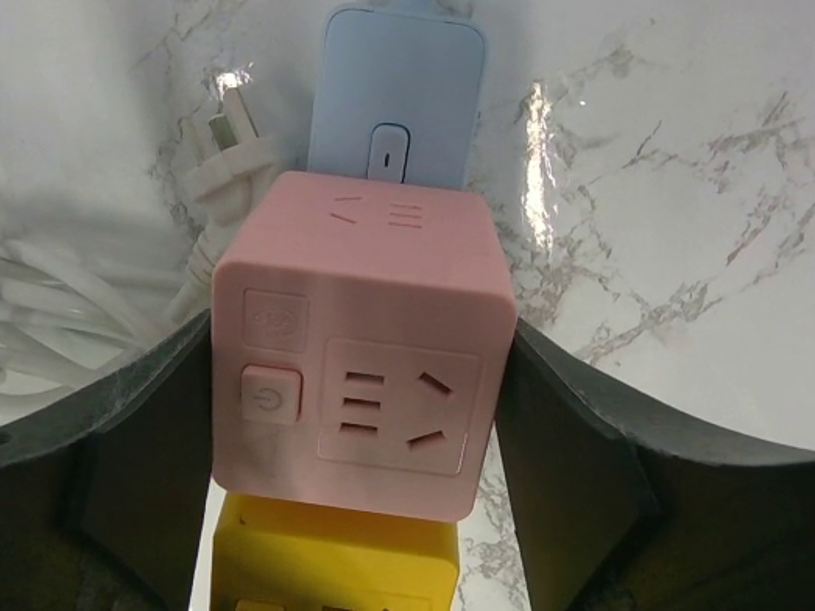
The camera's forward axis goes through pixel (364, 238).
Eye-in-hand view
Question: In the camera's frame, with x right, y up, z backward, what is the (x, y, z) position of the yellow cube socket in mm?
Answer: (-19, -73, -139)

